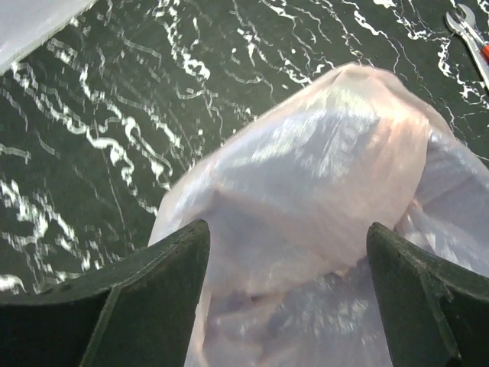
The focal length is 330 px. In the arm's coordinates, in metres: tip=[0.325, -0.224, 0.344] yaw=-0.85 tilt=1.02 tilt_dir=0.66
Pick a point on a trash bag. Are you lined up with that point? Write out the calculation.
Trash bag: at (351, 160)
Where the gripper would land if lowered straight down: (275, 228)
Offset right in the picture ≈ 0.047 m
Offset up in the picture ≈ 0.043 m
Picture right, in the arm's axes = (cos(yaw), sin(yaw)) = (cos(-0.85), sin(-0.85)) = (0.660, -0.751)
Picture up, in the arm's axes = (-sin(yaw), cos(yaw)) = (0.751, 0.660)
Move = offset right × picture right + offset up × picture up = 0.047 × (0.660, -0.751) + 0.043 × (0.751, 0.660) = (0.063, -0.007) m
Target = tip + move = (0.325, -0.224) + (0.063, -0.007) = (0.388, -0.231) m
Length of the move = √(0.063² + (-0.007)²) = 0.063 m
Lined up (within 0.02 m)? 0.063 ≥ 0.02, so no
